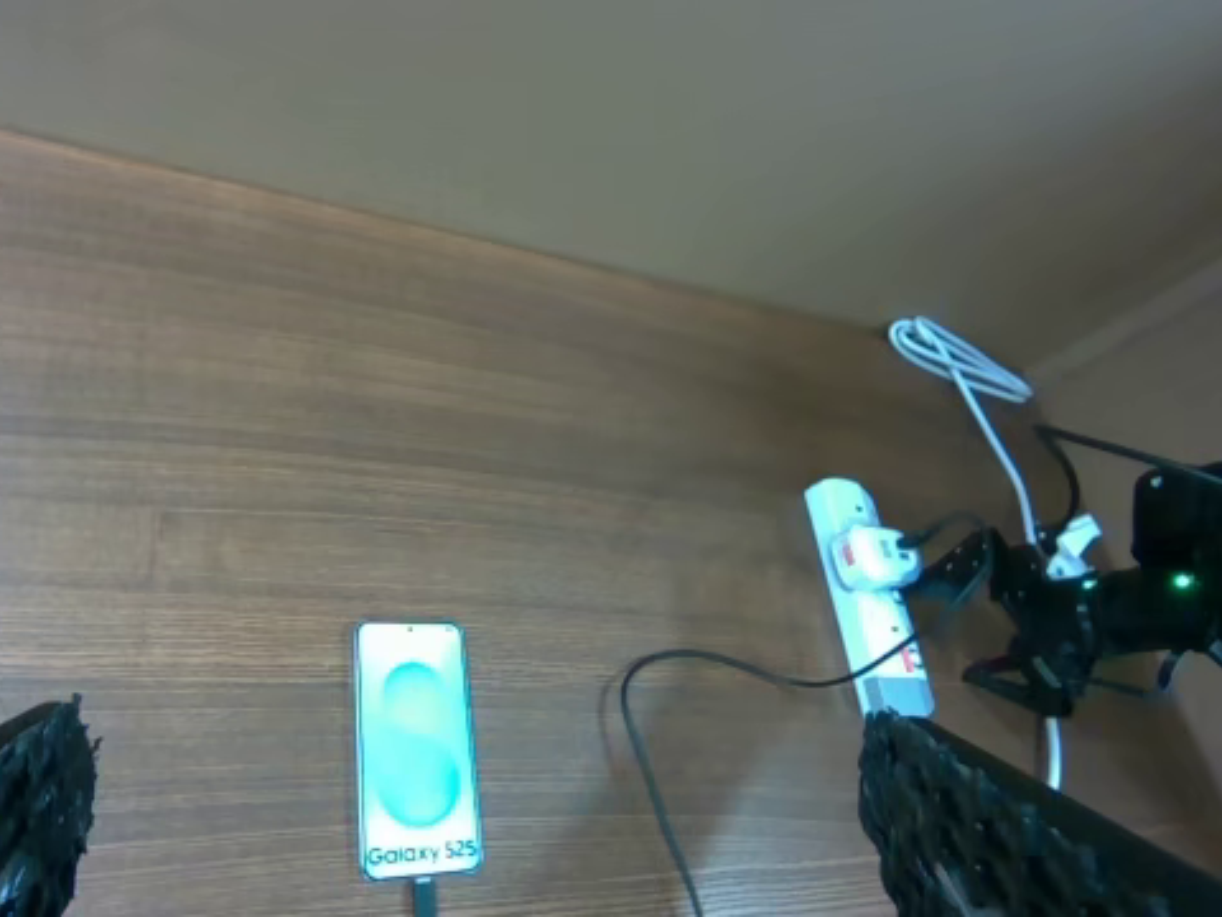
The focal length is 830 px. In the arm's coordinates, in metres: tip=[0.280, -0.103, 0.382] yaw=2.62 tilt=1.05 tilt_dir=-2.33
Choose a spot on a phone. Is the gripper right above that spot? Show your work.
Phone: at (416, 724)
Spot straight below the gripper: (183, 905)
Offset right in the picture ~ 0.113 m
Offset up in the picture ~ 0.100 m
Picture right, in the arm's axes = (cos(yaw), sin(yaw)) = (cos(2.62), sin(2.62)) = (-0.867, 0.498)
Picture up, in the arm's axes = (-sin(yaw), cos(yaw)) = (-0.498, -0.867)
Move = offset right * picture right + offset up * picture up = 0.113 * (-0.867, 0.498) + 0.100 * (-0.498, -0.867) = (-0.148, -0.030) m
Goal = tip + move = (0.280, -0.103) + (-0.148, -0.030) = (0.132, -0.133) m
Distance to move = sqrt((-0.148)**2 + (-0.030)**2) = 0.151 m
Lined up (within 0.02 m)? 0.151 >= 0.02, so no
